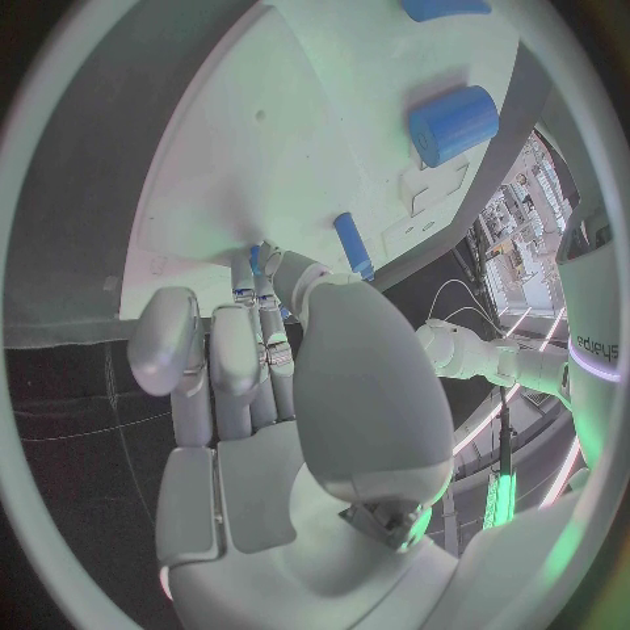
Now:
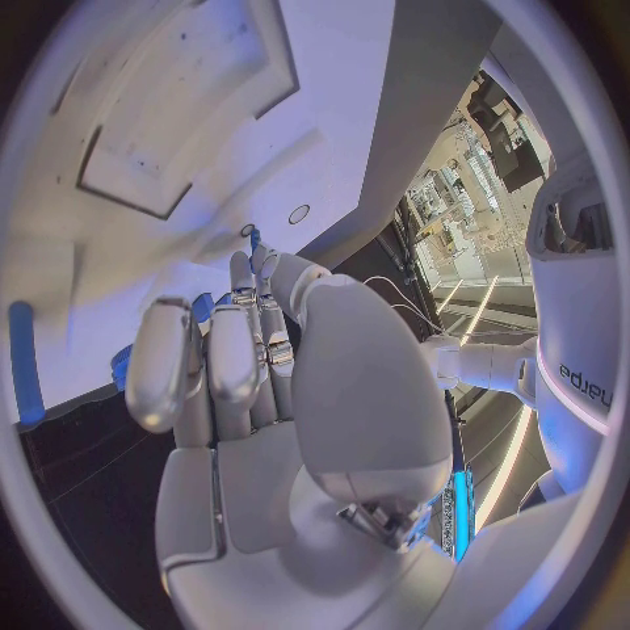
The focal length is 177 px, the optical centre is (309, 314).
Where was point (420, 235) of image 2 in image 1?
[489, 253]
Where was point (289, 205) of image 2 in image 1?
[424, 220]
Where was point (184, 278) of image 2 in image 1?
[369, 247]
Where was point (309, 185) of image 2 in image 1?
[435, 212]
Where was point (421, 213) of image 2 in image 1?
[491, 229]
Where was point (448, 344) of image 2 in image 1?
[508, 345]
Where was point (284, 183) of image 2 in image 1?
[429, 210]
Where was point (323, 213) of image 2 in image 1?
[433, 226]
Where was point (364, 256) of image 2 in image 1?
[441, 265]
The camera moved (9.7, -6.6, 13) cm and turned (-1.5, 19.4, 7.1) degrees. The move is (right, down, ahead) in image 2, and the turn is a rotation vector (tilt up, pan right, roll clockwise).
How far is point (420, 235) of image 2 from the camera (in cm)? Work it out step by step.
In image 1: (489, 253)
Lens distortion: too large to triangulate
Estimated depth ≈ 270.8 cm
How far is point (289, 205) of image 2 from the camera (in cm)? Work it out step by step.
In image 1: (424, 220)
Lens distortion: too large to triangulate
Estimated depth ≈ 13.9 cm
